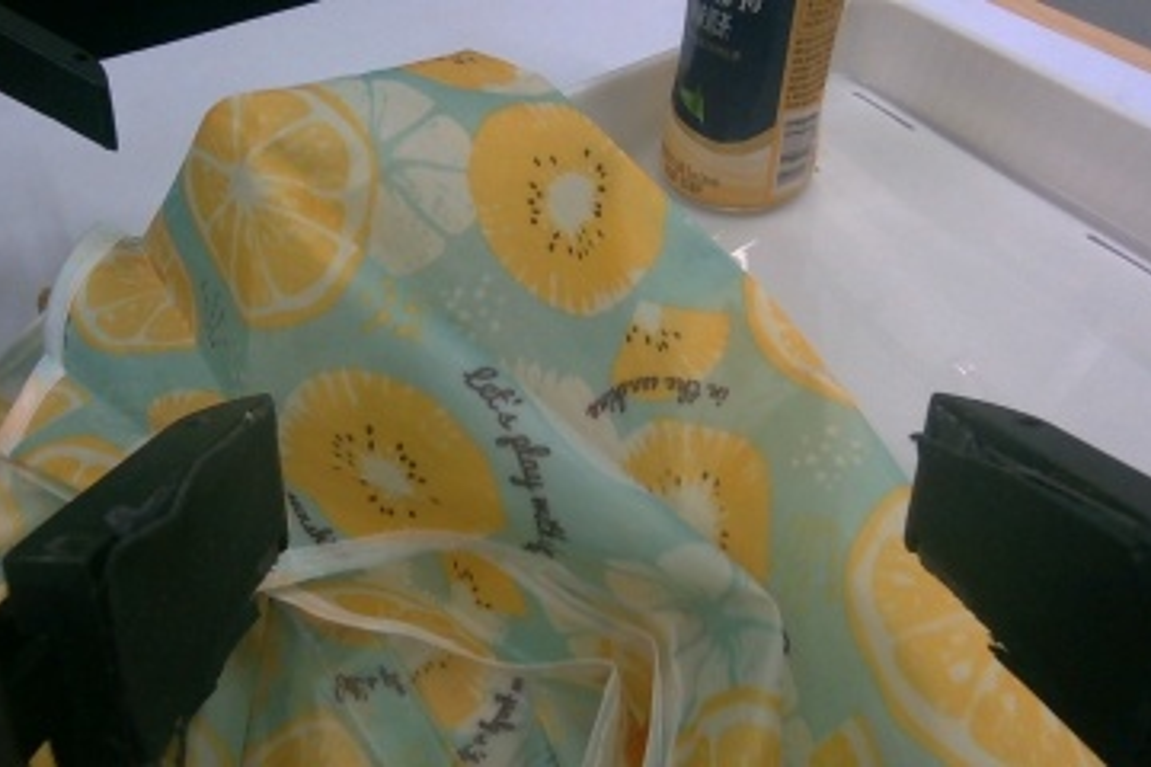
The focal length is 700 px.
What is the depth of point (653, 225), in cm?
15.5
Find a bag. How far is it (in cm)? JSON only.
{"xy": [500, 417], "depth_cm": 11.4}
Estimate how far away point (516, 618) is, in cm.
15.4
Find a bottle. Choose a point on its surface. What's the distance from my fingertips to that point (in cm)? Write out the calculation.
Where the fingertips would meet: pixel (590, 423), depth ~ 11.2 cm
Bottle: pixel (746, 97), depth ~ 23.3 cm
Forward = object depth - fingertip depth = 23.3 - 11.2 = 12.1 cm
Right of the fingertips ~ 6.2 cm
Down from the fingertips ~ -10.3 cm
Distance = sqrt(forward**2 + right**2 + down**2) = sqrt(12.1**2 + 6.2**2 + (-10.3)**2) = 17.1 cm
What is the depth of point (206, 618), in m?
0.070
